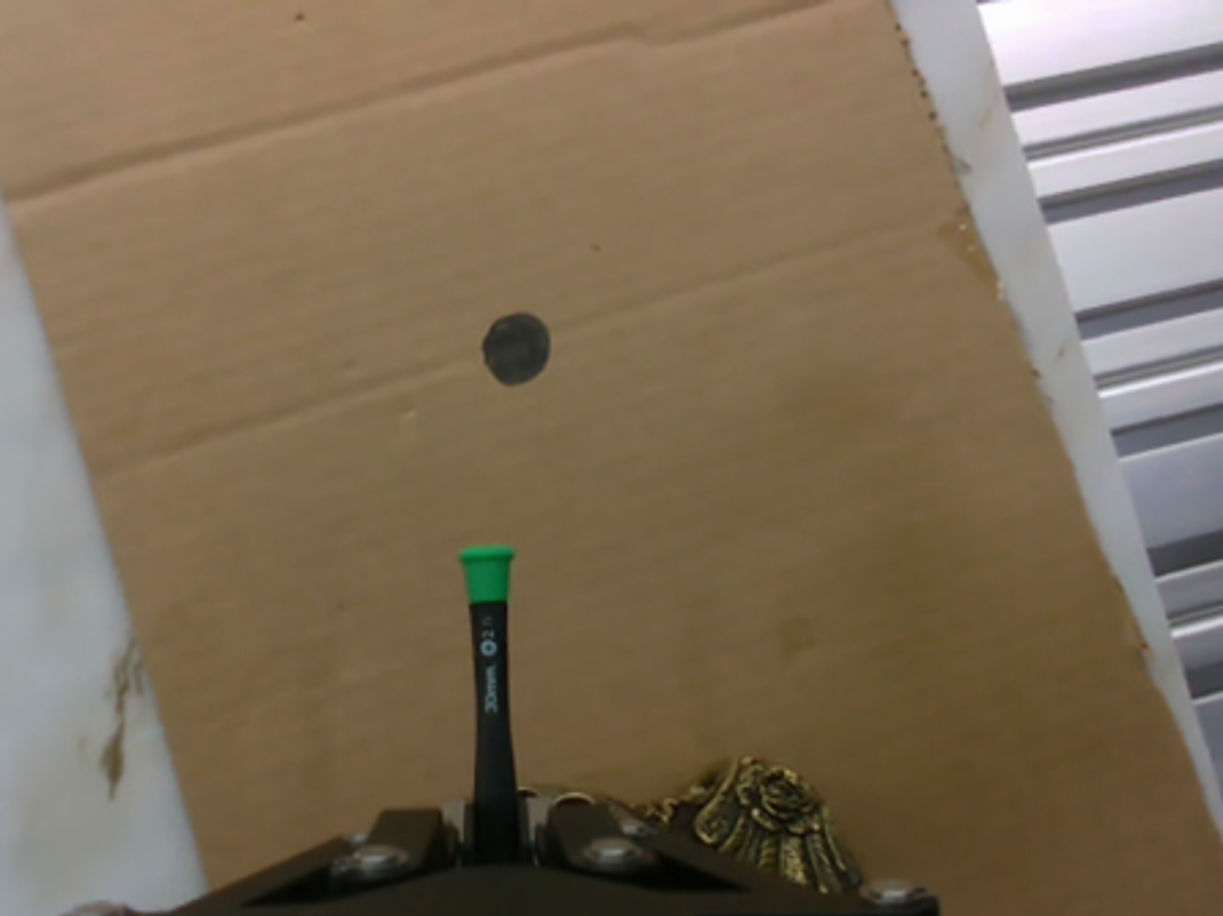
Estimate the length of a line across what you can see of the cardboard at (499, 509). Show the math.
Actual size ≈ 28.8 cm
Opposite edges: (134, 619), (1022, 352)
Size in the image = √((1022 − 134)² + (619 − 352)²) = 927 px
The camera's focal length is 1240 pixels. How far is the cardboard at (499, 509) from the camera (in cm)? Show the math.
Distance = focal length × actual size ÷ size in the image = 1240 × 28.8 ÷ 927 = 38.5 cm
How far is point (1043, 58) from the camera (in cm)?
42.0
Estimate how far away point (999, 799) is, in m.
0.378
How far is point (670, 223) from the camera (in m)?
0.393
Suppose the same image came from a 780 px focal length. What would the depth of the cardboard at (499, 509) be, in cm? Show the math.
Distance = focal length × actual size ÷ size in the image = 780 × 28.8 ÷ 927 = 24.2 cm
